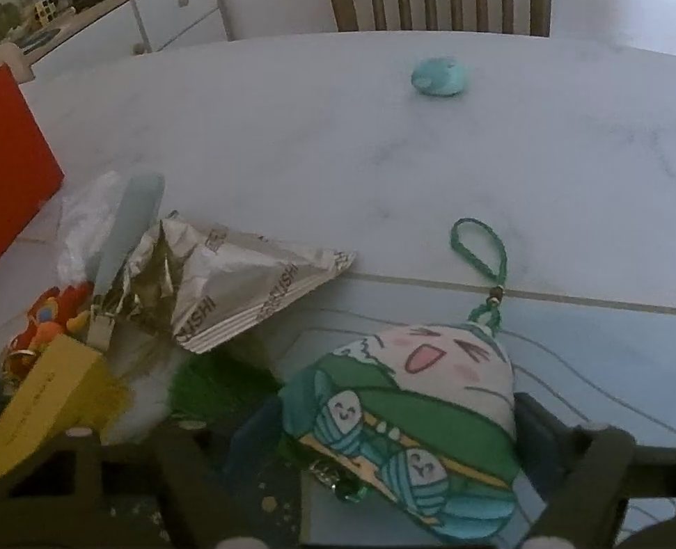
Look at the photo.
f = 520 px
Estimate the distance between the camera and point [346, 77].
=> 37.3 cm
Which sits further from the lens, point [551, 262] or the zongzi-shaped sachet at [415, 419]?
=> Point [551, 262]
Give me the depth of point [513, 260].
=> 21.3 cm
